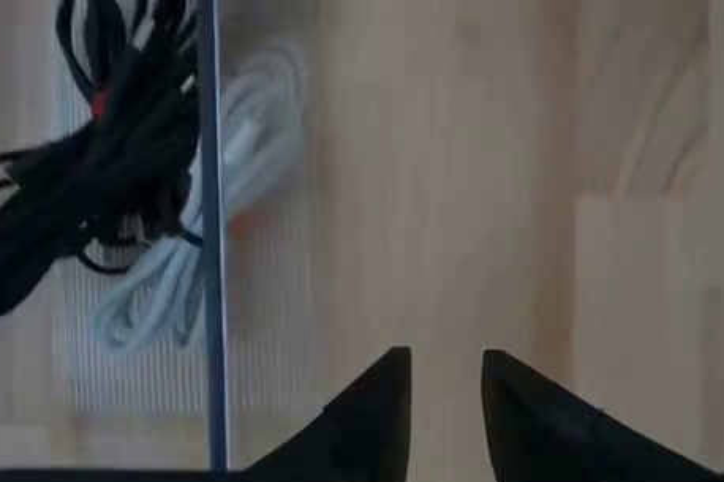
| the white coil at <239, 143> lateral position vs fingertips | left: 0.083 m |
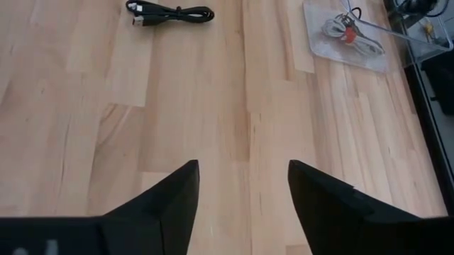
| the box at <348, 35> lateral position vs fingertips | right: 0.225 m |
